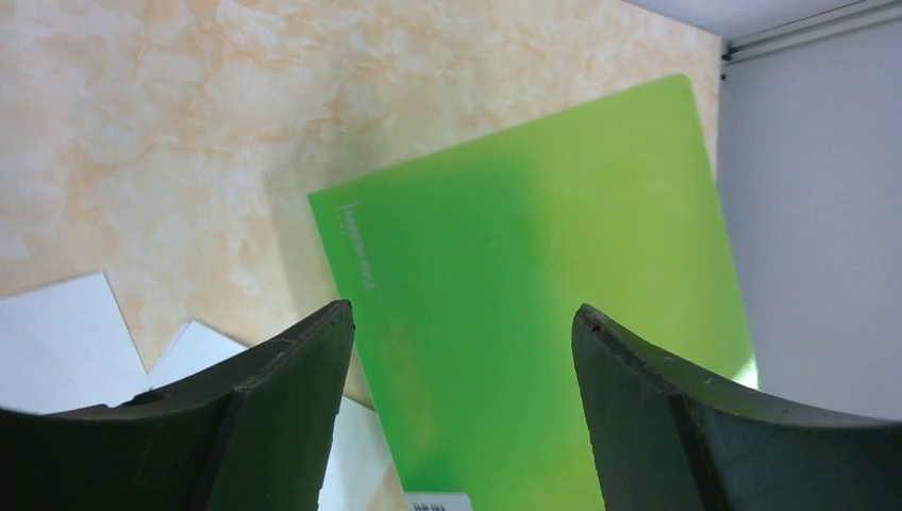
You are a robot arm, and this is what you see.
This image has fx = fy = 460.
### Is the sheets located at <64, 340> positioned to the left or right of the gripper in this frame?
left

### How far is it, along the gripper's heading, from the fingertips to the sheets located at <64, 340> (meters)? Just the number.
0.058

